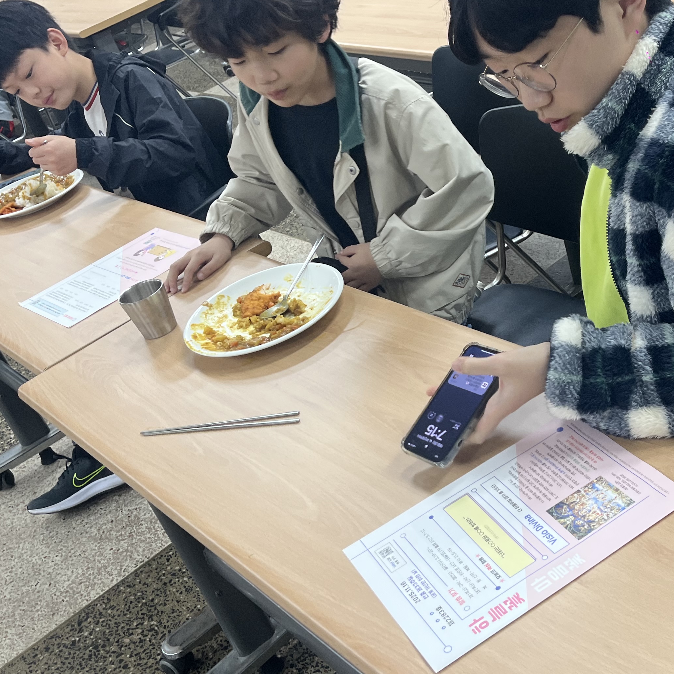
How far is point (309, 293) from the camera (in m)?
1.486
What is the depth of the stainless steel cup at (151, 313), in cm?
155.6
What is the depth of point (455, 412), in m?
1.119
